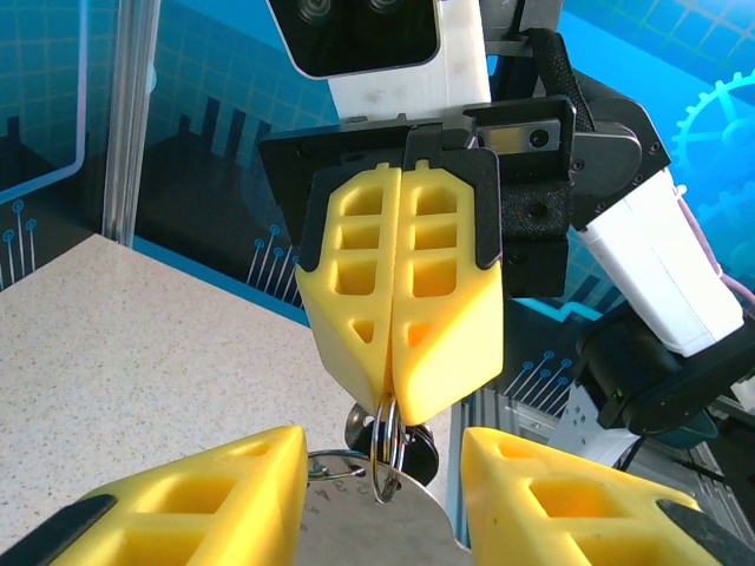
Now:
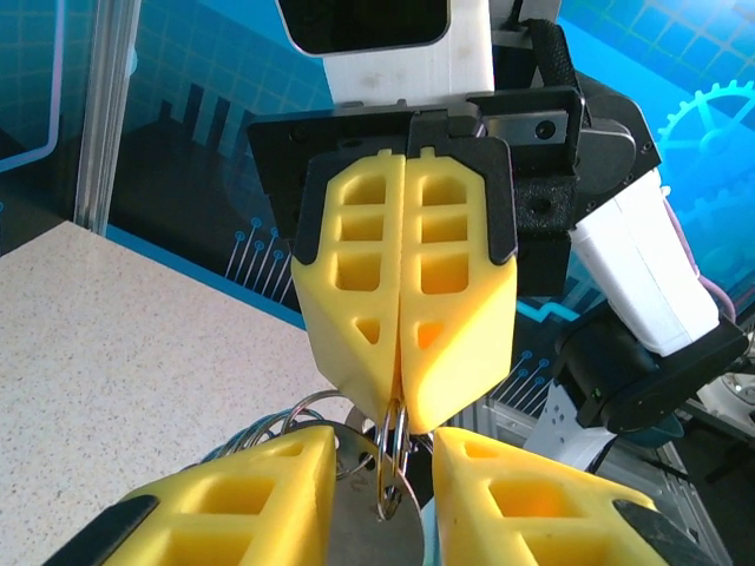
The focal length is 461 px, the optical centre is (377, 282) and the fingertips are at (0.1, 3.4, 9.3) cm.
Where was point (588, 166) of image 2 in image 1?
[593, 169]
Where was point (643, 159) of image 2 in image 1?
[651, 160]
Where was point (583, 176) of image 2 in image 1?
[586, 179]
